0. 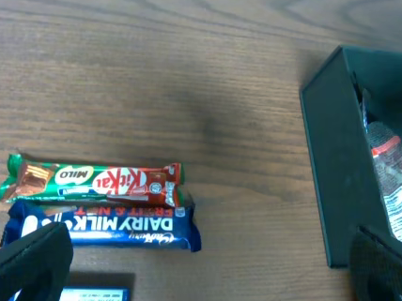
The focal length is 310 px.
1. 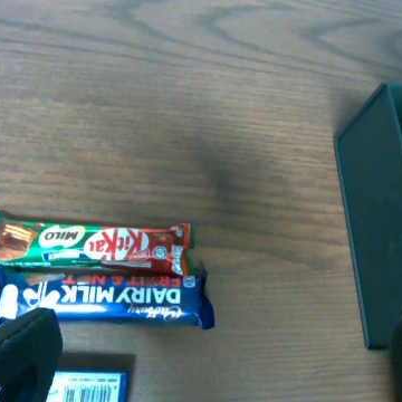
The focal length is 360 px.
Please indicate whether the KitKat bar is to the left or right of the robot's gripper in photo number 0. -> Left.
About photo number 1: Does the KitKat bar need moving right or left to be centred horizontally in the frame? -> Right.
